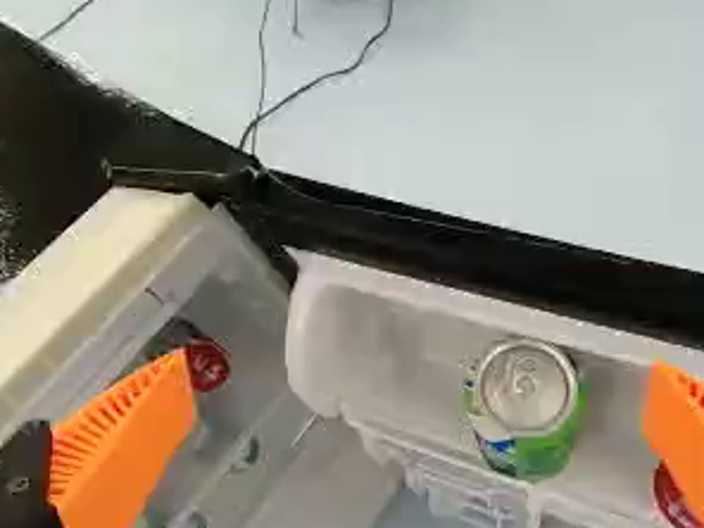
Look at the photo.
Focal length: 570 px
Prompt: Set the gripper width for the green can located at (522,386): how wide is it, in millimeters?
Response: roughly 57mm

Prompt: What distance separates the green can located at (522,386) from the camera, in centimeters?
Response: It's about 29.4cm away.

